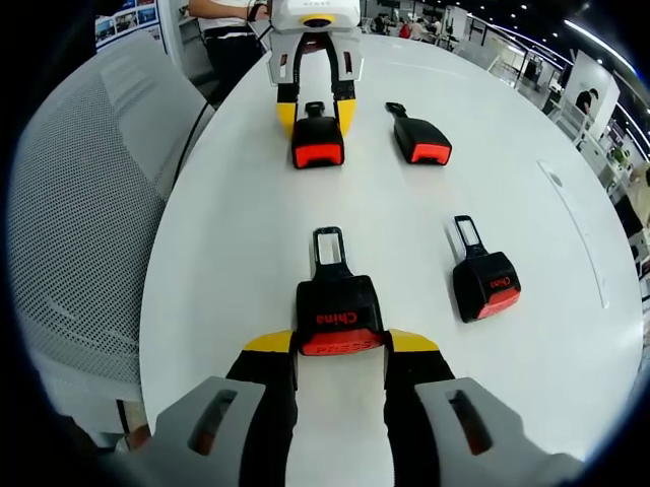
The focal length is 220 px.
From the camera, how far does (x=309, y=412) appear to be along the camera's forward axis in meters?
0.104

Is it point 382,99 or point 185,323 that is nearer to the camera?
point 185,323

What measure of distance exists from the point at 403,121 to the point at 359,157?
0.252 feet

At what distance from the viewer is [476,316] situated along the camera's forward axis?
0.395ft

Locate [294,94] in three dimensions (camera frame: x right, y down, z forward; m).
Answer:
(-0.041, -0.154, 0.185)

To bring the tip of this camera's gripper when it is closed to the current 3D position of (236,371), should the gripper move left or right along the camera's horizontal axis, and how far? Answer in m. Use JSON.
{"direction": "left", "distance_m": 0.042}

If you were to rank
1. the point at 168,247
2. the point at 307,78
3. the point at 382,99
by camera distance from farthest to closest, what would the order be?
1. the point at 307,78
2. the point at 382,99
3. the point at 168,247

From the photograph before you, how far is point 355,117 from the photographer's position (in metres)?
0.267

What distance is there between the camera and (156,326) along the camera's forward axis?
0.123 m

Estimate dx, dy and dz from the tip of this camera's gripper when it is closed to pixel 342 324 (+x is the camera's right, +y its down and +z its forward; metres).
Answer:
(0.002, -0.016, -0.013)

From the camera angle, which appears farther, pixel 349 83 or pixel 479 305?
pixel 349 83

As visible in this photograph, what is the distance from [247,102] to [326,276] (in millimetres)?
355

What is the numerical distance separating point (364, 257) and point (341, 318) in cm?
5.9

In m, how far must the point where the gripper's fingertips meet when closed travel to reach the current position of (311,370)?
0.028

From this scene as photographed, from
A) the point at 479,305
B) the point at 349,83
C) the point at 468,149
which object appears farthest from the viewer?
the point at 468,149

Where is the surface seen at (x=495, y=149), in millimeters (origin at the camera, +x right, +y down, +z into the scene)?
(269, -152, 256)

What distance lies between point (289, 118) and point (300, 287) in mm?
181

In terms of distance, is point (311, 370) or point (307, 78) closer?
point (311, 370)

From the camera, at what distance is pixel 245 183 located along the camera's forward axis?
0.657 ft

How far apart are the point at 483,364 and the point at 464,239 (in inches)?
4.17

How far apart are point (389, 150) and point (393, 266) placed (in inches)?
5.70

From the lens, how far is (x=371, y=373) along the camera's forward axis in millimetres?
118

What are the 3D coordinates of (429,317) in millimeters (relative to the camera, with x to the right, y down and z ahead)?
(69, 55, 137)

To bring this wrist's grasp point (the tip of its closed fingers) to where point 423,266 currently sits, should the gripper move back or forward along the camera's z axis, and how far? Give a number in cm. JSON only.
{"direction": "forward", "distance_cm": 3.1}

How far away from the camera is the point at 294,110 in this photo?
0.197m

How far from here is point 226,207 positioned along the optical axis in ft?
0.604

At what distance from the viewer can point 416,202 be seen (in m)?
0.189
